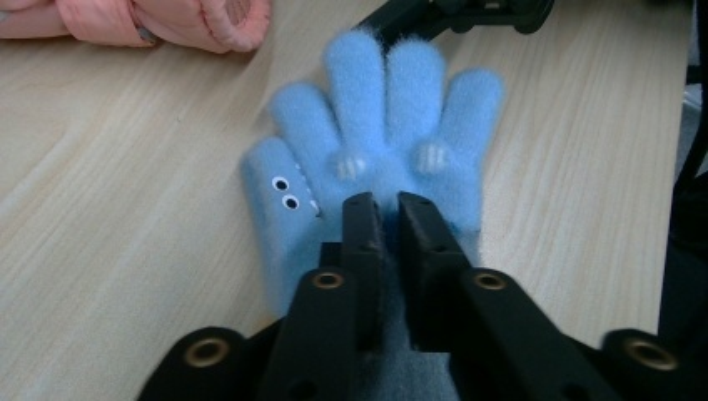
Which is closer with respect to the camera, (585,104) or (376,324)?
(376,324)

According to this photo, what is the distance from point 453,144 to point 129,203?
0.360ft

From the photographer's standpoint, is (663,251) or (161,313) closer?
(161,313)

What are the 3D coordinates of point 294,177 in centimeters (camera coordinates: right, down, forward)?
(-1.7, -0.7, 10.5)

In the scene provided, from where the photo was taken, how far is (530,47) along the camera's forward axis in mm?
175

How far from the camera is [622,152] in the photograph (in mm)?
162

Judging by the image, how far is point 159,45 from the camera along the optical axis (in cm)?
14.5

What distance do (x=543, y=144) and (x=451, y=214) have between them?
0.080 metres

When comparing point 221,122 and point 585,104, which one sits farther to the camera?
point 585,104

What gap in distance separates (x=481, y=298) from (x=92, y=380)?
0.114 m

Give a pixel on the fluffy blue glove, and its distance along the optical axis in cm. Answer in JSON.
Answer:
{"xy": [376, 151], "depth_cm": 10.8}

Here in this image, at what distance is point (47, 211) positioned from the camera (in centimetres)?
11.9

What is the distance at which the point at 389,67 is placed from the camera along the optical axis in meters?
0.111

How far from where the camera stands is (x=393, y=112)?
0.111 m

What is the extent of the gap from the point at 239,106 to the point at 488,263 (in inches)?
4.45

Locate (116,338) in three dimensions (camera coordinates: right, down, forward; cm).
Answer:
(-7.3, 4.2, 11.0)

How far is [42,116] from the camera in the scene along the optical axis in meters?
0.129

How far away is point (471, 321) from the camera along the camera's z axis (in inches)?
2.55
